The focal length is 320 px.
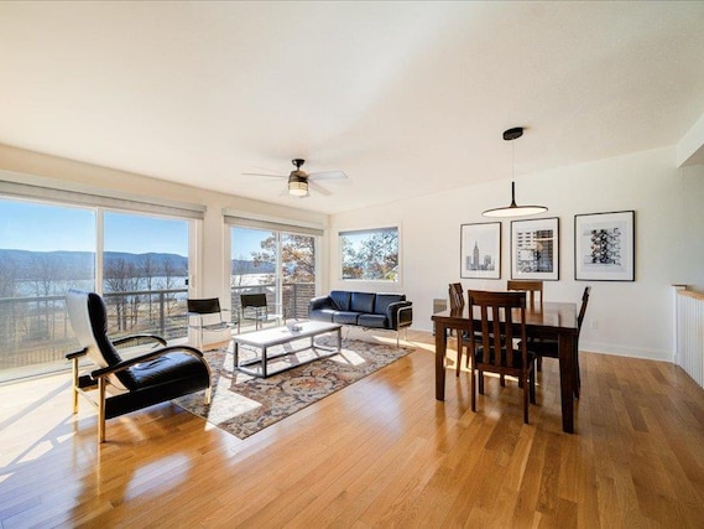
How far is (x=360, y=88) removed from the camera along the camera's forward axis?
95.3 inches

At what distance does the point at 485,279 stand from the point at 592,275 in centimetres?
139

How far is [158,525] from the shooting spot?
148 centimetres

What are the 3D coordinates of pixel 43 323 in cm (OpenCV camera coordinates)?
(-347, 67, 341)

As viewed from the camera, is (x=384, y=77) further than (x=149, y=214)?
No

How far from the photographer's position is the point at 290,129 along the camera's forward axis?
3010 mm

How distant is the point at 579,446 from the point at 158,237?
5.12m

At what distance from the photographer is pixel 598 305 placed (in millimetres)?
4568

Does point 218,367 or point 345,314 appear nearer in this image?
point 218,367

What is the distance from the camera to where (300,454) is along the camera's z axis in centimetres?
208

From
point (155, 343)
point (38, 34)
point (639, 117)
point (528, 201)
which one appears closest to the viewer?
point (38, 34)

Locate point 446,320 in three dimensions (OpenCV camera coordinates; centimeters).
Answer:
(88, 52, 300)

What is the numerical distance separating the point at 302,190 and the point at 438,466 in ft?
9.40

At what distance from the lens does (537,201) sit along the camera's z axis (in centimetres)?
497

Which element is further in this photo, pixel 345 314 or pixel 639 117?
pixel 345 314

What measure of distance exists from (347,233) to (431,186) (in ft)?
7.56

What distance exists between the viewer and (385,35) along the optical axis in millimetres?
1907

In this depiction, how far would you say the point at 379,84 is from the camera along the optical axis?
7.84 feet

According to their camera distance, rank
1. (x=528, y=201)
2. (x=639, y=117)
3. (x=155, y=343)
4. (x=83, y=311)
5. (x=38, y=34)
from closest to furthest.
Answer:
(x=38, y=34) → (x=83, y=311) → (x=639, y=117) → (x=155, y=343) → (x=528, y=201)

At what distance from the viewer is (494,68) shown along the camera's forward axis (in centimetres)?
229

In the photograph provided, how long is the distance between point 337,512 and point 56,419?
8.18 ft

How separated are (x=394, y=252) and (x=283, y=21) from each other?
4958 millimetres

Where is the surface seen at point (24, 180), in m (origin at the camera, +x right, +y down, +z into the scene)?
(-3.42, -0.88, 3.16)
